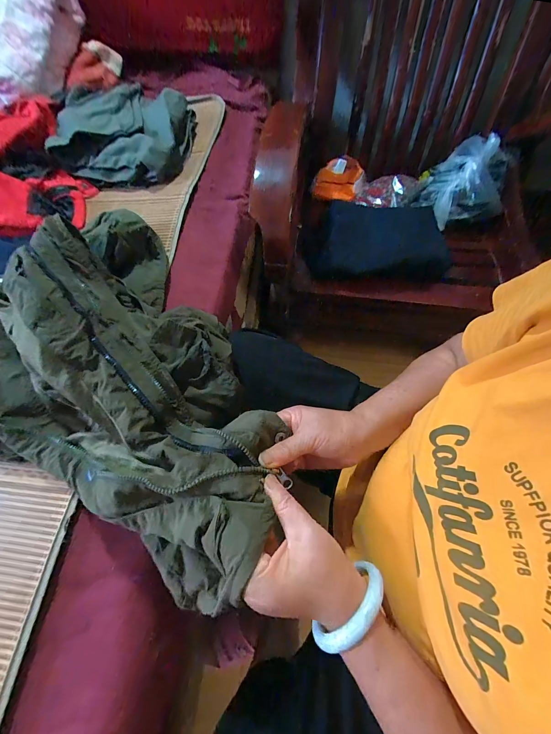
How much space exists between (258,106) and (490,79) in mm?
549

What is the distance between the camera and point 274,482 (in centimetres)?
26.7

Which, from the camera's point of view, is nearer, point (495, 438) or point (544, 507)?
point (544, 507)

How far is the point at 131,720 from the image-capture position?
26.0 centimetres

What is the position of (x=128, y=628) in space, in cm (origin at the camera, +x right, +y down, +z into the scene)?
(-14.7, 26.0, 28.5)

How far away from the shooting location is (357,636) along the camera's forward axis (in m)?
0.211

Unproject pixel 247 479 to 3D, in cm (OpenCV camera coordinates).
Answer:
(-2.5, 10.1, 25.7)

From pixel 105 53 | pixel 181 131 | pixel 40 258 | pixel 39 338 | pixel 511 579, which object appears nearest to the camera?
pixel 511 579

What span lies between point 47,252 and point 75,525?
321mm

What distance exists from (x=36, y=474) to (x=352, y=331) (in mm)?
681

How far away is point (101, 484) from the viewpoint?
10.62 inches

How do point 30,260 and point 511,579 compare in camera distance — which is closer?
point 511,579

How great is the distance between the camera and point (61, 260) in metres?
0.357

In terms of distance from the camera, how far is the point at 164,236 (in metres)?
0.527

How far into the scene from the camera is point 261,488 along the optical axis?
10.34 inches

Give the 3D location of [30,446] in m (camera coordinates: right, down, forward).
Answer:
(-0.282, 0.092, 0.329)

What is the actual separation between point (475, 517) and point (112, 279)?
1.667ft

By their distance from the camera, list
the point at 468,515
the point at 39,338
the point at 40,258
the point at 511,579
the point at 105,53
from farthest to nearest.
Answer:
the point at 105,53 → the point at 40,258 → the point at 39,338 → the point at 468,515 → the point at 511,579

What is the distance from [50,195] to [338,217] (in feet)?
1.974

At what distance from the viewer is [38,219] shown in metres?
0.525

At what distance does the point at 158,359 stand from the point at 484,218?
32.04 inches

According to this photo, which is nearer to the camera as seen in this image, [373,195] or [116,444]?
[116,444]

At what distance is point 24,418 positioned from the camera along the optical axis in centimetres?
34.9
